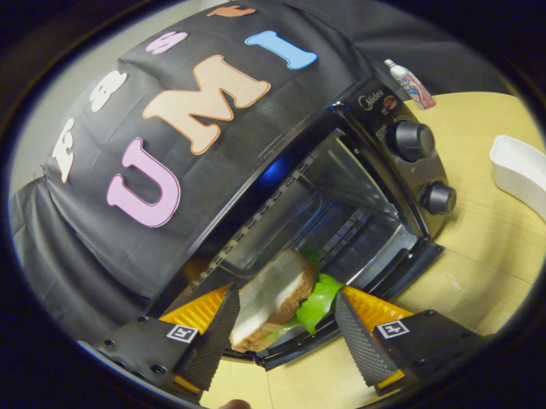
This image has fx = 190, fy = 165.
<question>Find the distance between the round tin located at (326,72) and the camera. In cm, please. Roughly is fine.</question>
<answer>not in this picture</answer>
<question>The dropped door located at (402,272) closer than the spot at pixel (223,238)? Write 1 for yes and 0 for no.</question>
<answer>0</answer>
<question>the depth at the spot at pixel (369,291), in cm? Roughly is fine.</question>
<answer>15 cm</answer>
